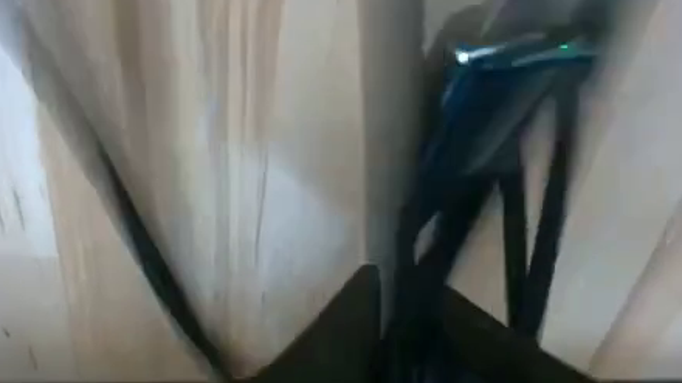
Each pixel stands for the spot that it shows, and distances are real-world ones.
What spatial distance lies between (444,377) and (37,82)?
98mm

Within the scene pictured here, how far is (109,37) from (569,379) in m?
0.10

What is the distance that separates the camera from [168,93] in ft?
0.36

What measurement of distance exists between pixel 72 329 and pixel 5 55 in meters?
0.09

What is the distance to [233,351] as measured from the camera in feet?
0.55

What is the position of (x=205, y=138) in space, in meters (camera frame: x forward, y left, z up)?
(0.116, 0.031, 0.012)

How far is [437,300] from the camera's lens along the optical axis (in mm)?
88

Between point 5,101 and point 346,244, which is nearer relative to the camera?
point 5,101

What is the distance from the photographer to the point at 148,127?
0.12 metres

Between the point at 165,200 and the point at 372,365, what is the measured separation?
3.00 inches

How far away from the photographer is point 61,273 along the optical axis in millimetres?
138

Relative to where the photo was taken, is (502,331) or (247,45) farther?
(247,45)

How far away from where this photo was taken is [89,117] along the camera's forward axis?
4.30 inches

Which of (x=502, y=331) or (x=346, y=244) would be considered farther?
(x=346, y=244)

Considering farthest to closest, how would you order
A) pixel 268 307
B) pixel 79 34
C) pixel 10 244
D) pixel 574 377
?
pixel 268 307 > pixel 10 244 > pixel 79 34 > pixel 574 377

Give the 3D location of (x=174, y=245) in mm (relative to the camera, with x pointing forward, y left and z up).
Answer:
(137, 45, -15)

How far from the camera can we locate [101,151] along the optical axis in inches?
4.52

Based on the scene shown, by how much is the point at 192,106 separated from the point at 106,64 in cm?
1.9

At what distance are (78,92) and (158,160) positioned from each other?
2.4 cm

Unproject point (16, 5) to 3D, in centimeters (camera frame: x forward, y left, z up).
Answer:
(9.7, 6.2, 3.5)

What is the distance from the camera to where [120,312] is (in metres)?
0.15

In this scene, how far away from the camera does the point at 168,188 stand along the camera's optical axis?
0.13 meters

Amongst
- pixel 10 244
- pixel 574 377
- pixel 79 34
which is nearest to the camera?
pixel 574 377
